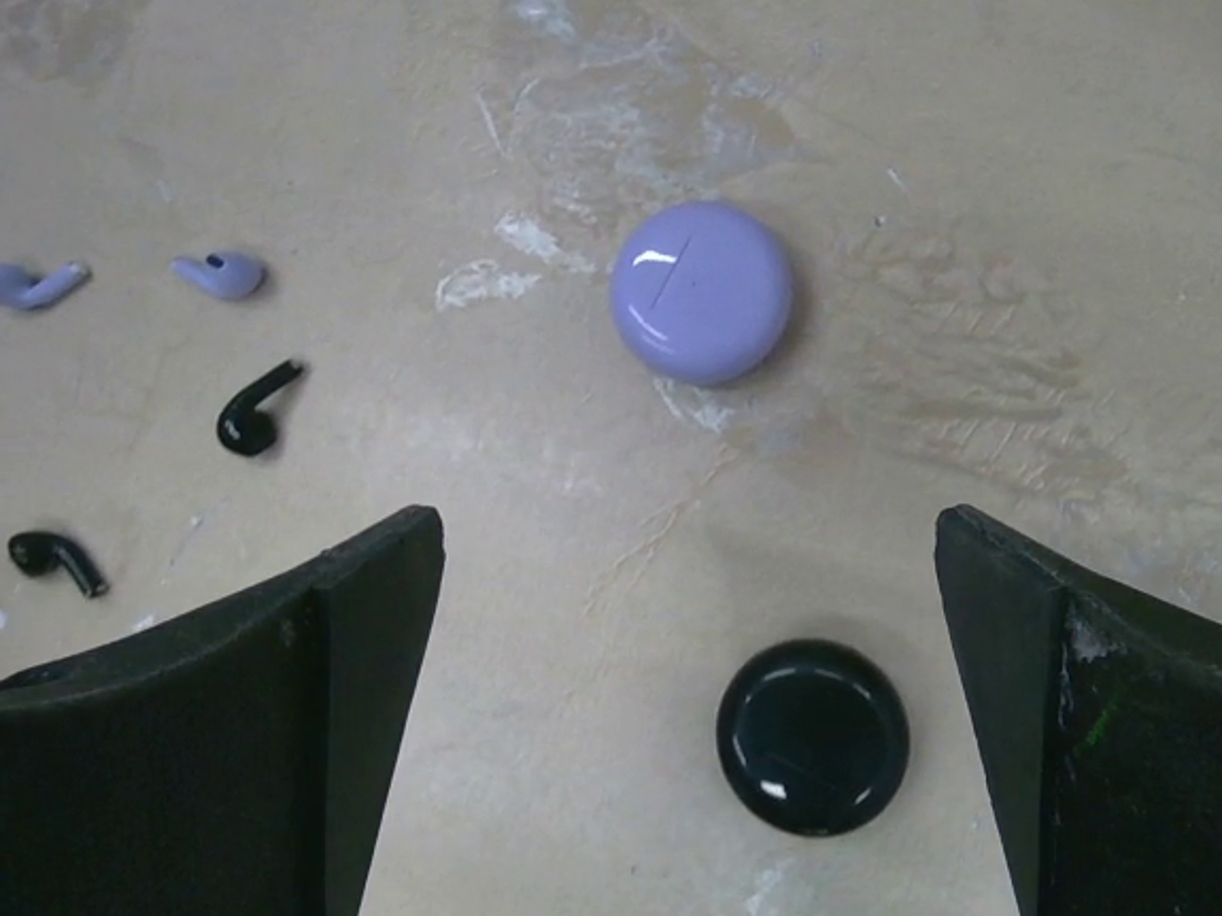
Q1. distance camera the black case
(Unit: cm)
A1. 20.7 cm

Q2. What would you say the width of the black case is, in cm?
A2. 4.8 cm

